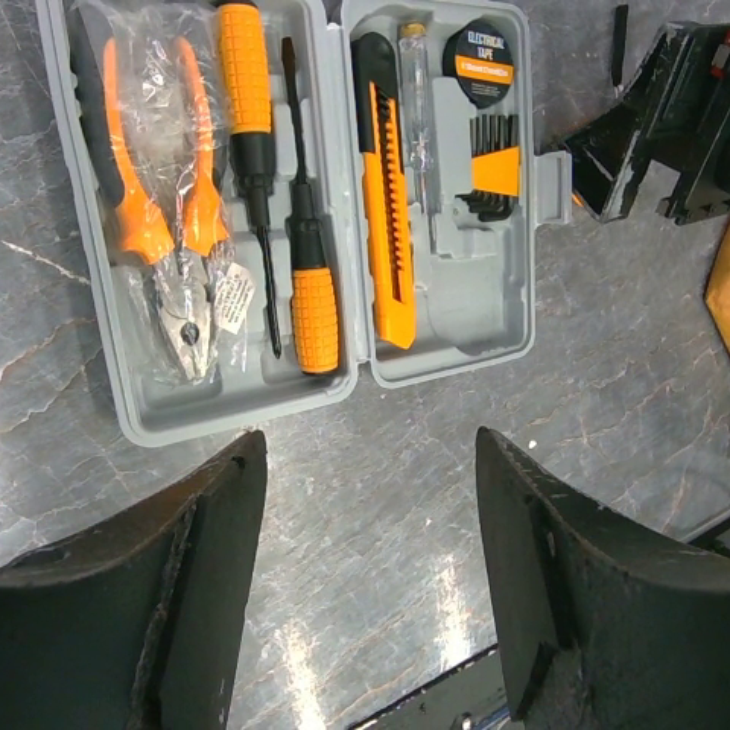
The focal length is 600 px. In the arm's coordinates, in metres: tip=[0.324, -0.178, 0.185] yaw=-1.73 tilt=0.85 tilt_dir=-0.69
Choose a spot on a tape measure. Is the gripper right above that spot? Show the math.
Tape measure: pixel (478, 60)
Where the gripper would land: (208, 363)
Error right in the image ≈ 0.154 m
Error up in the image ≈ 0.158 m
Image right, in the arm's axes = (cos(yaw), sin(yaw)) = (cos(-1.73), sin(-1.73)) = (-0.159, -0.987)
Image up, in the arm's axes = (-sin(yaw), cos(yaw)) = (0.987, -0.159)
Move = error right · image right + error up · image up = 0.154 · (-0.159, -0.987) + 0.158 · (0.987, -0.159) = (0.131, -0.177) m
Target = tip + move = (0.324, -0.178) + (0.131, -0.177) = (0.455, -0.355) m
Length of the move = √(0.131² + (-0.177)²) = 0.220 m
Lined up (within 0.02 m)? 0.220 ≥ 0.02, so no
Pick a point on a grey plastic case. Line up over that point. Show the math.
Grey plastic case: pixel (475, 285)
Where the gripper would land: (208, 363)
Error right in the image ≈ 0.171 m
Error up in the image ≈ 0.034 m
Image right, in the arm's axes = (cos(yaw), sin(yaw)) = (cos(-1.73), sin(-1.73)) = (-0.159, -0.987)
Image up, in the arm's axes = (-sin(yaw), cos(yaw)) = (0.987, -0.159)
Move = error right · image right + error up · image up = 0.171 · (-0.159, -0.987) + 0.034 · (0.987, -0.159) = (0.006, -0.174) m
Target = tip + move = (0.324, -0.178) + (0.006, -0.174) = (0.330, -0.352) m
Length of the move = √(0.006² + (-0.174)²) = 0.174 m
Lined up before the move (within 0.02 m)? 0.174 ≥ 0.02, so no
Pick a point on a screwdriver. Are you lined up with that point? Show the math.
Screwdriver: pixel (241, 26)
Where the gripper would land: (208, 363)
Error right in the image ≈ 0.018 m
Error up in the image ≈ 0.149 m
Image right, in the arm's axes = (cos(yaw), sin(yaw)) = (cos(-1.73), sin(-1.73)) = (-0.159, -0.987)
Image up, in the arm's axes = (-sin(yaw), cos(yaw)) = (0.987, -0.159)
Move = error right · image right + error up · image up = 0.018 · (-0.159, -0.987) + 0.149 · (0.987, -0.159) = (0.144, -0.041) m
Target = tip + move = (0.324, -0.178) + (0.144, -0.041) = (0.468, -0.219) m
Length of the move = √(0.144² + (-0.041)²) = 0.150 m
Lined up (within 0.02 m)? 0.150 ≥ 0.02, so no
